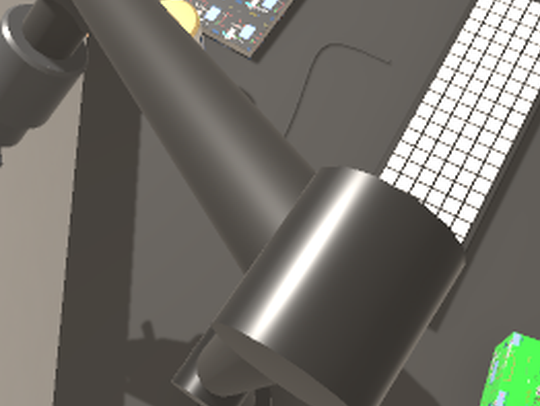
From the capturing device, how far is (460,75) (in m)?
0.956

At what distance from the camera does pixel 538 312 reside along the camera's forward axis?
86.4 centimetres

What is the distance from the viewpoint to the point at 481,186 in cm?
90.1

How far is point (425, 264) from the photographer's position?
242mm

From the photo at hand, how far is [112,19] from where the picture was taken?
437 mm

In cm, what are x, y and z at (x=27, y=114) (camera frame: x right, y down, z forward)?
(-19.3, -7.1, 61.3)

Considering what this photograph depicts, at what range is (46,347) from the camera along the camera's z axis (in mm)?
1271

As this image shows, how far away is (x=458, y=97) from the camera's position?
0.945 meters

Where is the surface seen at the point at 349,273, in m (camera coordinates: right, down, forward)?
(0.023, 0.021, 0.235)

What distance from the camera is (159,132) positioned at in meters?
0.359

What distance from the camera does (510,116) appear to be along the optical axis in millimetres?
934
